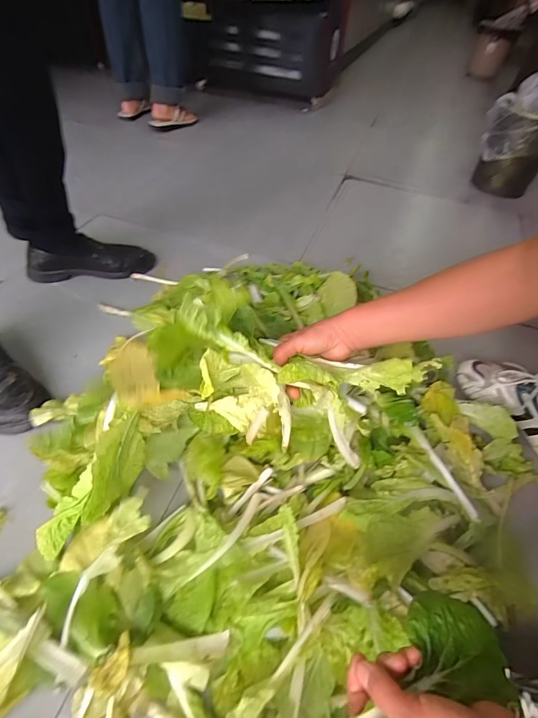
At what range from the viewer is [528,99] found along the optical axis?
1.259 metres

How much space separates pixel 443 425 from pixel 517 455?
12.4 cm

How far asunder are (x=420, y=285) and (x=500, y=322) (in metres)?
0.095

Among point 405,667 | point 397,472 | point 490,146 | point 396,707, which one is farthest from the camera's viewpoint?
point 490,146

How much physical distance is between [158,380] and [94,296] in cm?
49.6

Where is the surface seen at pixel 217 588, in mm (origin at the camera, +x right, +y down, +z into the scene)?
(-62, 275, 450)

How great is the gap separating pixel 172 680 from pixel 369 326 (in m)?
0.452

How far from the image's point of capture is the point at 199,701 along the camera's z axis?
0.399 meters

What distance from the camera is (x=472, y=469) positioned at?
56.6 centimetres

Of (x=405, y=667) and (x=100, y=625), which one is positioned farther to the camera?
(x=100, y=625)

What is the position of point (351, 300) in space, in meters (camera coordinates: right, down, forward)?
(0.138, -0.100, 0.617)

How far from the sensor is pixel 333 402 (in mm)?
452

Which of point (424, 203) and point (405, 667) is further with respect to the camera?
point (424, 203)

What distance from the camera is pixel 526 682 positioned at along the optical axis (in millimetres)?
380

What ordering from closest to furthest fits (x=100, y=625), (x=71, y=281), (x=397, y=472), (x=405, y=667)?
1. (x=405, y=667)
2. (x=100, y=625)
3. (x=397, y=472)
4. (x=71, y=281)

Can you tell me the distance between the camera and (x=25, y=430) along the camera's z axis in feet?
1.880

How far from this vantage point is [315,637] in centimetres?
41.0

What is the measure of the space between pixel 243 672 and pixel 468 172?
166.5cm

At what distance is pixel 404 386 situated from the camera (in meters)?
0.436

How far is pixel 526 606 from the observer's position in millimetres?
479

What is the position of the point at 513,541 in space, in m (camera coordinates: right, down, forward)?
(0.356, 0.264, 0.542)

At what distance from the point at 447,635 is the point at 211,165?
1672 millimetres

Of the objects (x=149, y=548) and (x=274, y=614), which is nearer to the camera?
(x=274, y=614)
